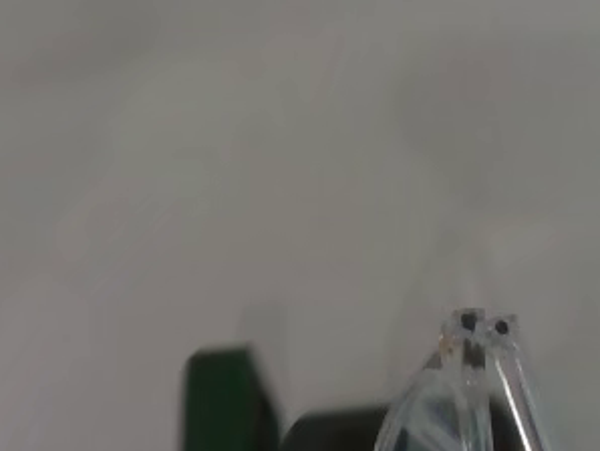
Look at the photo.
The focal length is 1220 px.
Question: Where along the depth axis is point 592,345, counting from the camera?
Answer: It's 13.5 in away.

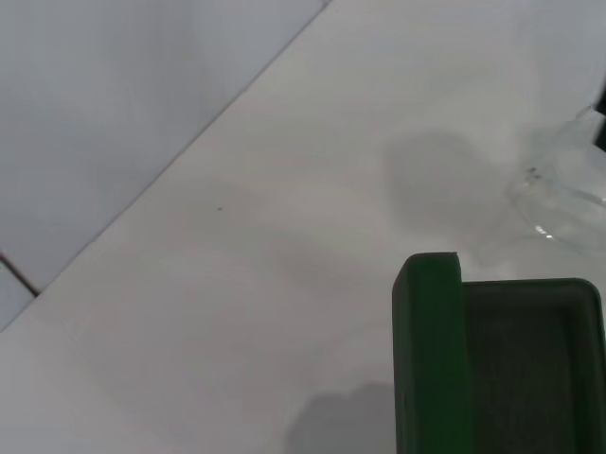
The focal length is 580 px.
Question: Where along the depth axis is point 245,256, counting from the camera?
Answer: It's 16.4 in away.

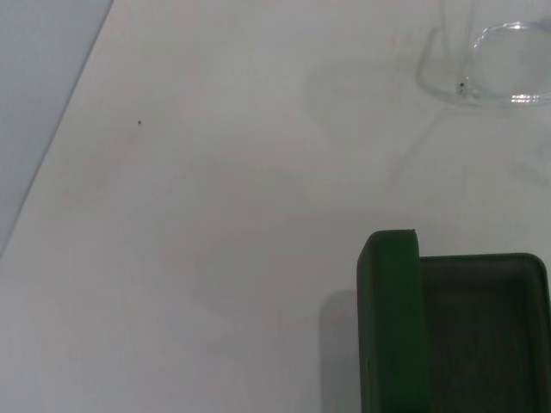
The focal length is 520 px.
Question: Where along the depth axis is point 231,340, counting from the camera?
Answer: It's 12.2 in away.

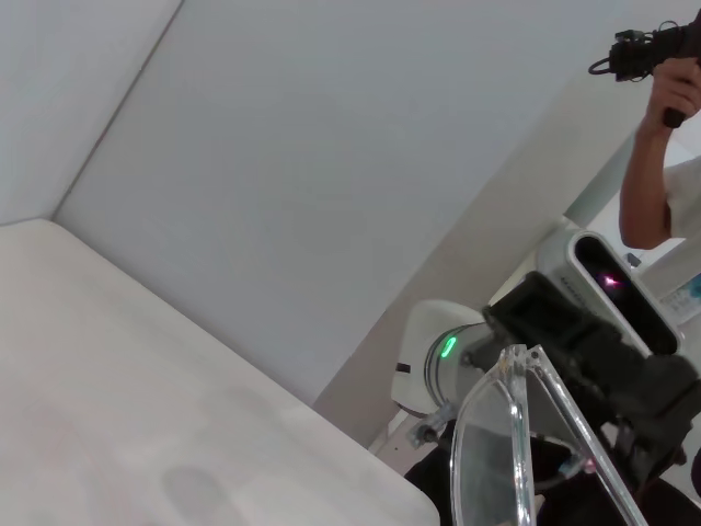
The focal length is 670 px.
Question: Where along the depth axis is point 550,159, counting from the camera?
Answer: It's 66.4 in away.

